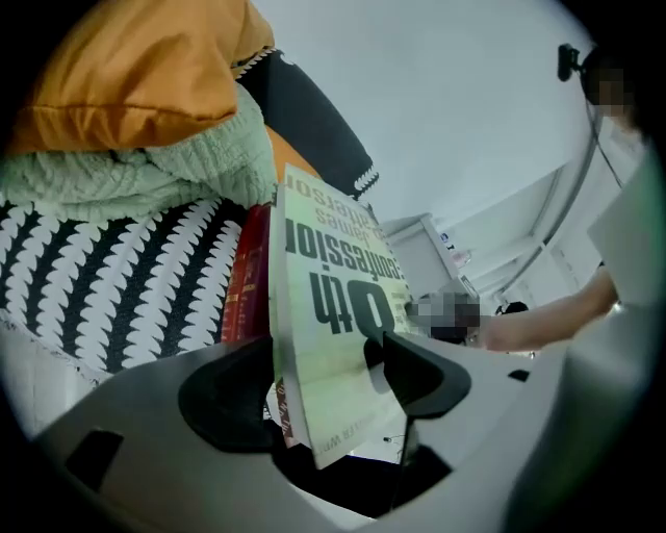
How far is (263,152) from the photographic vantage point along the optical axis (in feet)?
0.679

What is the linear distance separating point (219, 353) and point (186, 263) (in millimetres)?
199

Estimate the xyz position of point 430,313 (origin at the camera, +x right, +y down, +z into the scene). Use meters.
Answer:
(0.103, 0.054, 0.141)

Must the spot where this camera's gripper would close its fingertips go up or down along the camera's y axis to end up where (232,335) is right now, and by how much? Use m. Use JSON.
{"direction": "down", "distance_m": 0.033}

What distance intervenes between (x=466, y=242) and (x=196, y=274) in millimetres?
1938

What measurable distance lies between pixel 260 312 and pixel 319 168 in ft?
1.568

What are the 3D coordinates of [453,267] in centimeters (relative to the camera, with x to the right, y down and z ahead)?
(59.5, 2.4, 64.7)

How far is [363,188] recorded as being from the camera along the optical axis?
1.903ft

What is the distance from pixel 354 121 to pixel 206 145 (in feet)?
1.726

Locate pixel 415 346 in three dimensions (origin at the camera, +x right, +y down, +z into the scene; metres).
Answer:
(0.040, 0.040, 0.063)

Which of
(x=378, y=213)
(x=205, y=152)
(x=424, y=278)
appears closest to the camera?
(x=205, y=152)

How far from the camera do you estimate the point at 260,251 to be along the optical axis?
0.185 m

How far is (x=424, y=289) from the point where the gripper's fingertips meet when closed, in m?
0.756

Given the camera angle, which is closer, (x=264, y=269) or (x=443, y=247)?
(x=264, y=269)

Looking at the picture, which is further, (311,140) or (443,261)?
(443,261)

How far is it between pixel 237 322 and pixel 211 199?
0.750ft

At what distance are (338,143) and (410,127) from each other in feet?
0.996

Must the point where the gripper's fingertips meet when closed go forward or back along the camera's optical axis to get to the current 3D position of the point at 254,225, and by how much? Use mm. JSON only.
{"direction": "forward", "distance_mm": 110}

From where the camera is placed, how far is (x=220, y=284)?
205 mm

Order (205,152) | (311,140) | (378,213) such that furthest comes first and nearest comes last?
(378,213) → (311,140) → (205,152)

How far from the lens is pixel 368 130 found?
0.463 metres

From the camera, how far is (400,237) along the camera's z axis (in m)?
0.882

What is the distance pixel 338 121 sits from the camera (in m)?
0.399

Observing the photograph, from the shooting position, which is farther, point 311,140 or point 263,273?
point 311,140

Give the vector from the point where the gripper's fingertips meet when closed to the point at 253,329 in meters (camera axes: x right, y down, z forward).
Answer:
(-0.086, 0.015, 0.032)

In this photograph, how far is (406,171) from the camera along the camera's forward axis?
0.606 metres

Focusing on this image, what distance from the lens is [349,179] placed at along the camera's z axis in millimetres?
531
